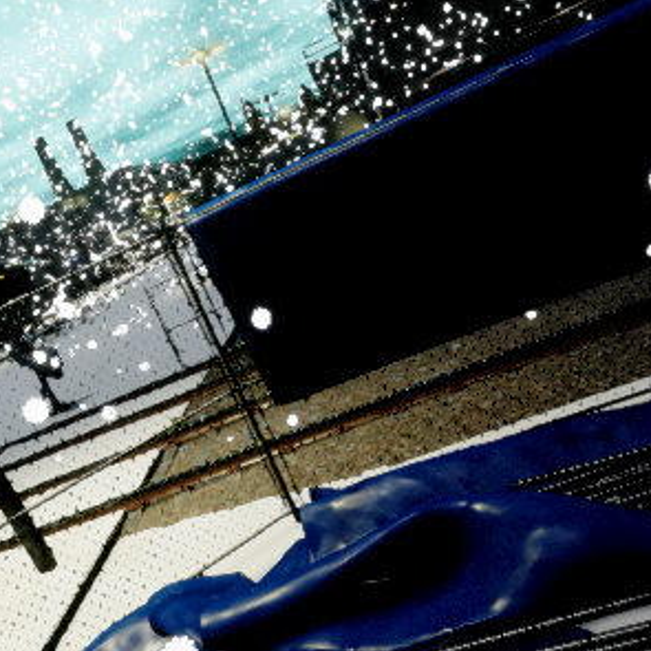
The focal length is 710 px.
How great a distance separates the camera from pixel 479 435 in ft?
24.2

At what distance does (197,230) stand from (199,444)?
5.14 metres

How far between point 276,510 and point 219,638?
8.55 ft

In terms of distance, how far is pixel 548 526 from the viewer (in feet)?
14.8

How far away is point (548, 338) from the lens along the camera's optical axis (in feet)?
27.1

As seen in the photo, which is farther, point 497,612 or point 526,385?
point 526,385

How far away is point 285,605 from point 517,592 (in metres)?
1.57

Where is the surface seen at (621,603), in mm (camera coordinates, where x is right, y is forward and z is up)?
(1714, 4204, -1651)

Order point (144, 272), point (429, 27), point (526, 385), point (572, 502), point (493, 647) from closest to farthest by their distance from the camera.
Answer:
point (493, 647) → point (572, 502) → point (526, 385) → point (429, 27) → point (144, 272)

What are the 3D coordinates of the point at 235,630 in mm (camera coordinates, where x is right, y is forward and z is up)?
(-657, 4840, -2219)

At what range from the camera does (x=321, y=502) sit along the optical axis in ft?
20.6

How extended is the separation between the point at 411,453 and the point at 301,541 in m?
1.65

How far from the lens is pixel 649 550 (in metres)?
4.29

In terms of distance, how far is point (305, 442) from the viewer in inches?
339

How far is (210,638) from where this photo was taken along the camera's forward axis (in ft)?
16.0

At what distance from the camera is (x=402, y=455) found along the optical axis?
7550 millimetres

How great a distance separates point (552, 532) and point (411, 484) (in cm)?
174

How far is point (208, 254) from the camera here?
6.28 metres

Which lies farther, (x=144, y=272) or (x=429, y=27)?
(x=144, y=272)

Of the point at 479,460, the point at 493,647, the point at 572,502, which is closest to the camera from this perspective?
the point at 493,647

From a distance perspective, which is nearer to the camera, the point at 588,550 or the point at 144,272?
the point at 588,550

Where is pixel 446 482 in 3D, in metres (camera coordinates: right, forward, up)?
(1.00, 6.01, -1.35)

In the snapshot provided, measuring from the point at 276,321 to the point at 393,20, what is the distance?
131 ft
